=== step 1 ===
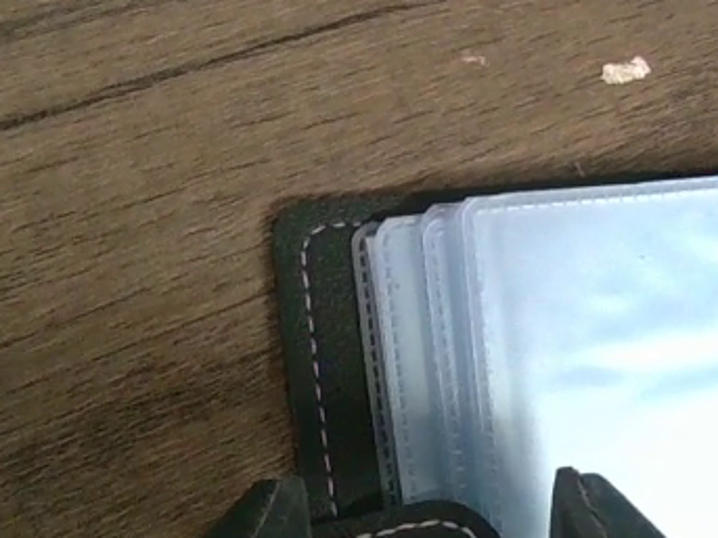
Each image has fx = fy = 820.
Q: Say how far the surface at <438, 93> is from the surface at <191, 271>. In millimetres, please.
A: 43mm
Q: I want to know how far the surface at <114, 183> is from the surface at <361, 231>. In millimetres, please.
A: 32mm
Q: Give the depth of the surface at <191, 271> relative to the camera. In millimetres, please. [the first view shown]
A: 109mm
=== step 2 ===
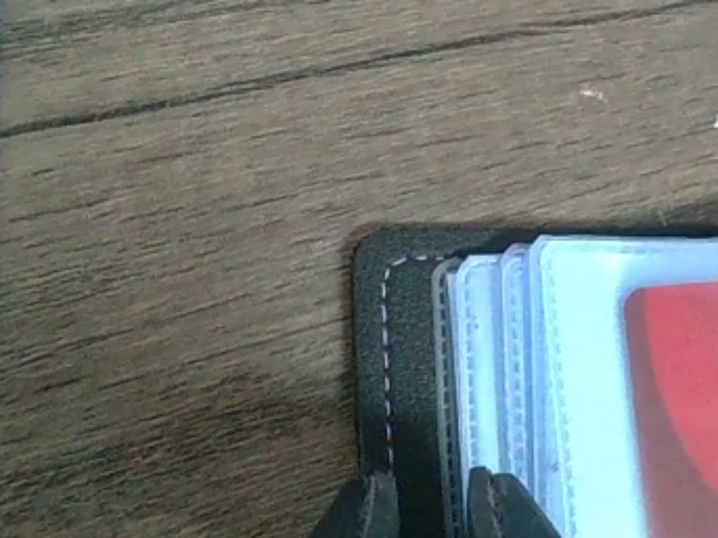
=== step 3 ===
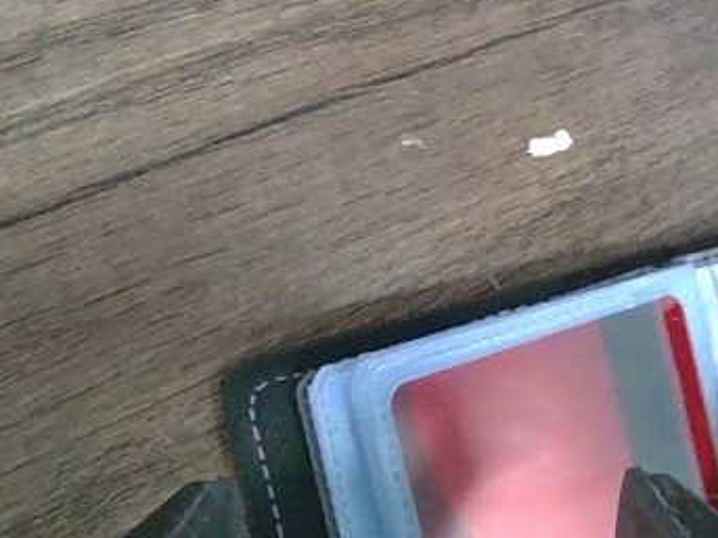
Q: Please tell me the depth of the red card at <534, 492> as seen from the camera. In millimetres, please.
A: 120mm
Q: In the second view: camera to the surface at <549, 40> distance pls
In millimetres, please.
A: 115mm
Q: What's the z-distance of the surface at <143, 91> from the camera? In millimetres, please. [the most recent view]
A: 123mm
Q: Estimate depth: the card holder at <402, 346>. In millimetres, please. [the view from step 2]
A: 104mm
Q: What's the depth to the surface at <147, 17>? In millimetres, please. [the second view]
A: 103mm
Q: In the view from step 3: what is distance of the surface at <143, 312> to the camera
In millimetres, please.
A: 122mm
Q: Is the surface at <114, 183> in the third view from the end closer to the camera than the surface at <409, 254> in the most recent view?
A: Yes
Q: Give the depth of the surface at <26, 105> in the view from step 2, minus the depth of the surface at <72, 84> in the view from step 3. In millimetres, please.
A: -21mm
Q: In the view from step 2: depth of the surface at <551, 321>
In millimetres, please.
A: 102mm
